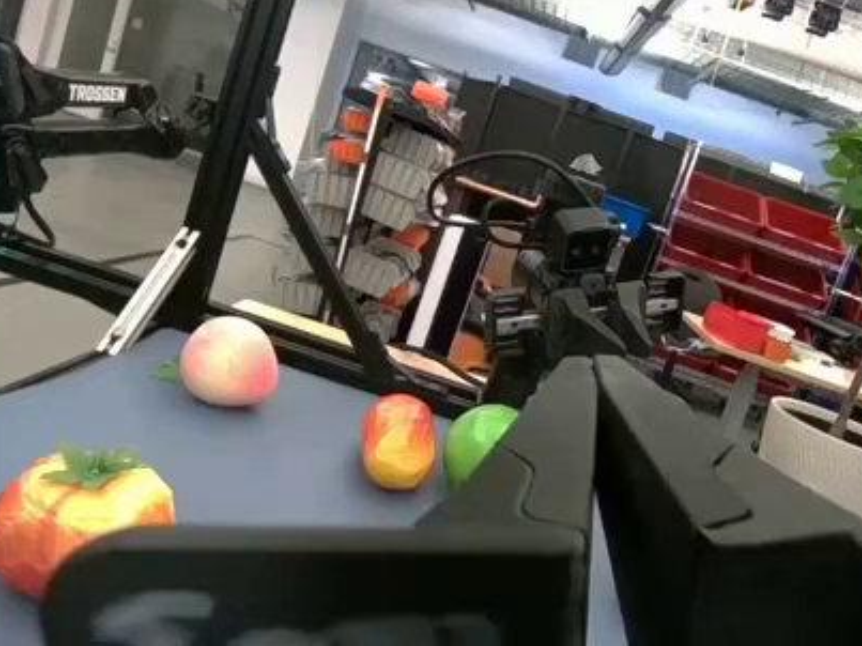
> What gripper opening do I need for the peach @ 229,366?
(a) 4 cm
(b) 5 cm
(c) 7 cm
c
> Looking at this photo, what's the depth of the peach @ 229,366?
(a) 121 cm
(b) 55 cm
b
